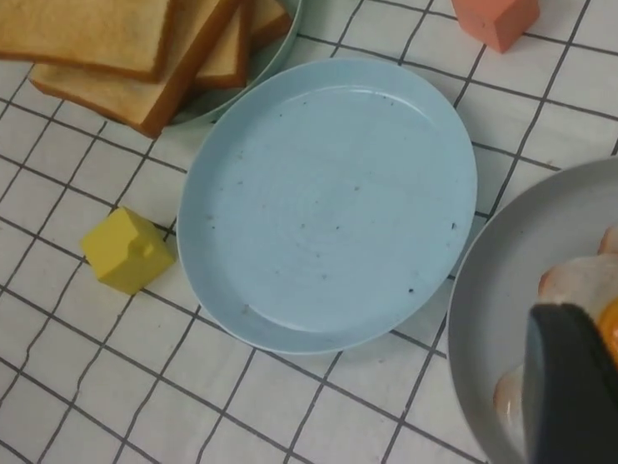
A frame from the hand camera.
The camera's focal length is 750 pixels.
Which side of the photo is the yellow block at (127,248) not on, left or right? Right.
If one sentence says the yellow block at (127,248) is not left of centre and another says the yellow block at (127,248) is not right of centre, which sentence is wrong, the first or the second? The first.
